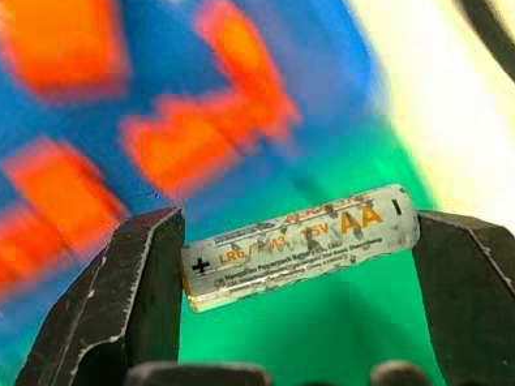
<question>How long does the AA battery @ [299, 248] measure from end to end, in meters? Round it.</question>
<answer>0.05</answer>
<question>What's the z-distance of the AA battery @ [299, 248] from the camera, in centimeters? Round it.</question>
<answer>10</answer>
